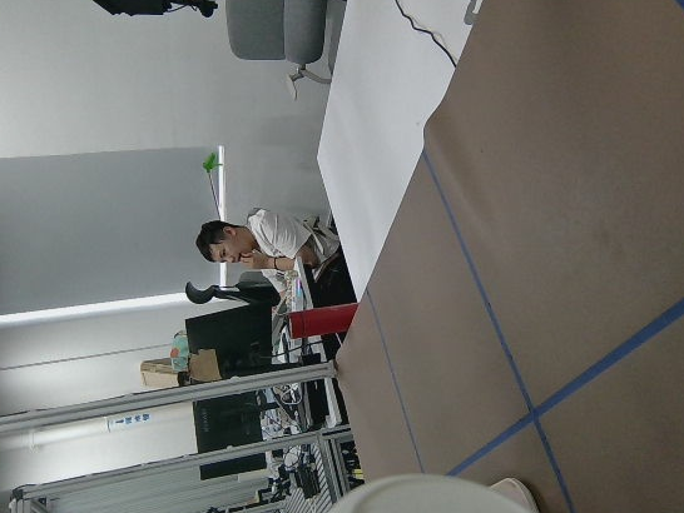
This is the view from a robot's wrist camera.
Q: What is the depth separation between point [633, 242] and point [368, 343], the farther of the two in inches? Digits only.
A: 28.7
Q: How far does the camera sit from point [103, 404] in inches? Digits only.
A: 53.0
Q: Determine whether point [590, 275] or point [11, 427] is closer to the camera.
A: point [590, 275]
